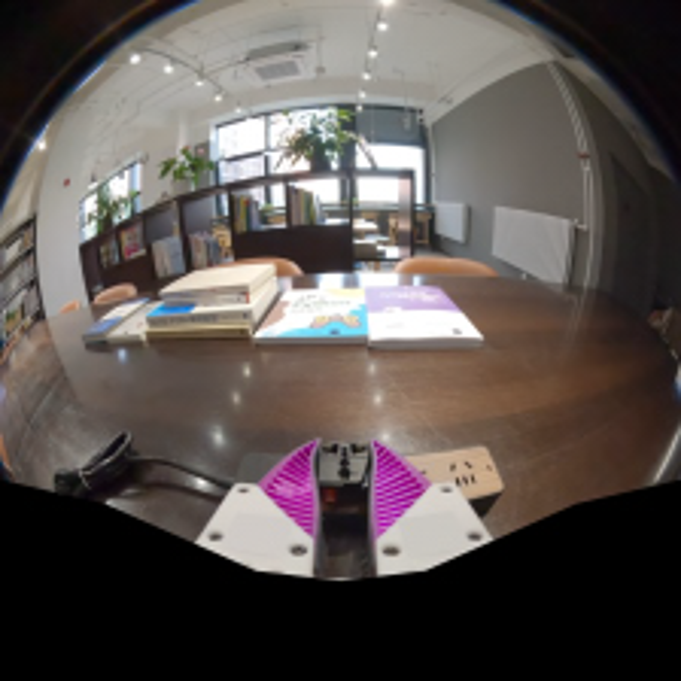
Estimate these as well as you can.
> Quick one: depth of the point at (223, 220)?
Approx. 5.1 metres
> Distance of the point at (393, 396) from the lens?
Approx. 0.3 metres
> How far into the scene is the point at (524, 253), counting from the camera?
Approx. 2.4 metres
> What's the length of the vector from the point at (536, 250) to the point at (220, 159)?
Approx. 6.7 metres
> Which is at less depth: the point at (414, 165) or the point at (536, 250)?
The point at (536, 250)
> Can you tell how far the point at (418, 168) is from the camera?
Approx. 5.0 metres
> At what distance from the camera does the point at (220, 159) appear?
Approx. 4.9 metres
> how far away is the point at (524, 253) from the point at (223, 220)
Approx. 5.7 metres
